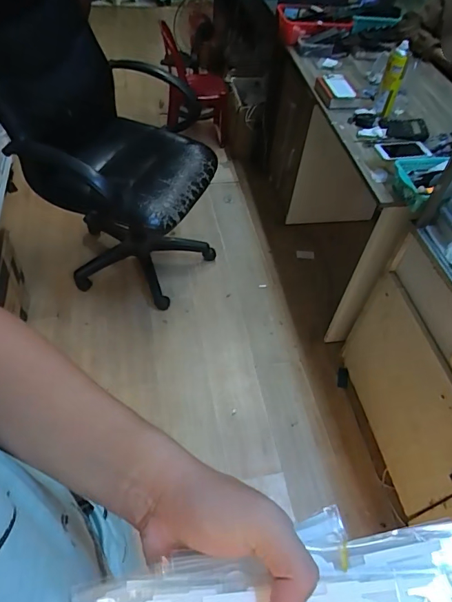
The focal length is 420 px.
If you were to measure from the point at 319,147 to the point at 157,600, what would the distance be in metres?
1.799

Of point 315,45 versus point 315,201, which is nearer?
point 315,45

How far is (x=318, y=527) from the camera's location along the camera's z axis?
0.846 ft

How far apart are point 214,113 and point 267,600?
7.917 ft

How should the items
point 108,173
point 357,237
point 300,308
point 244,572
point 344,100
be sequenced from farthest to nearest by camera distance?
point 357,237, point 300,308, point 108,173, point 344,100, point 244,572

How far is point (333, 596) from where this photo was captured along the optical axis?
233mm

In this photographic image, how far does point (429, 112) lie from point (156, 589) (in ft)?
5.271

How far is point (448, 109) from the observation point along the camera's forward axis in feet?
4.834

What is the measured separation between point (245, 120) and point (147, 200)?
982mm

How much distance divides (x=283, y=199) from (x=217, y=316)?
27.75 inches

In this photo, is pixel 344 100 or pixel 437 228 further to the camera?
pixel 344 100

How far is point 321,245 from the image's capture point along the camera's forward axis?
1931mm

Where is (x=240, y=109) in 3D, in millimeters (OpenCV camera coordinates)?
(76, -985, 2133)

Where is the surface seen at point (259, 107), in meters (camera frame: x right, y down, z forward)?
(0.165, -0.957, 2.051)

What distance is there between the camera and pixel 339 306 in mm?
1611

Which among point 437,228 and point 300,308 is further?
point 300,308

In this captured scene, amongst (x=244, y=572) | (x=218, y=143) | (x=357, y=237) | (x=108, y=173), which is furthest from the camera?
(x=218, y=143)

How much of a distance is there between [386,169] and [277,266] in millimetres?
785

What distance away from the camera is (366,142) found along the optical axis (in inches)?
49.49

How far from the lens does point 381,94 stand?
1.279 m

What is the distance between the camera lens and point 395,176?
43.62 inches

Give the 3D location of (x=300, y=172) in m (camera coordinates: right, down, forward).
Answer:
(0.337, -0.580, 1.875)

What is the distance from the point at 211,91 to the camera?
6.995ft
